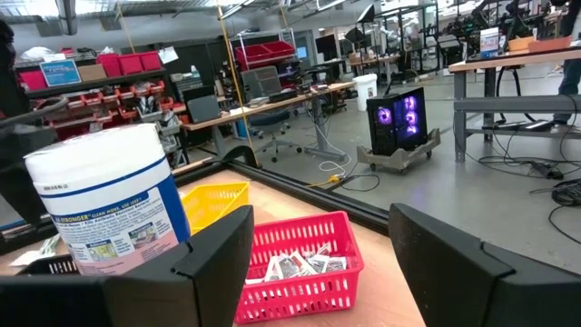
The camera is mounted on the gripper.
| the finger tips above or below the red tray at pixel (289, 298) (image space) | Above. |
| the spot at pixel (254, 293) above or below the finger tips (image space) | Below. |
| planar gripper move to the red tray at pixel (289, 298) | Left 1 cm / down 18 cm. |
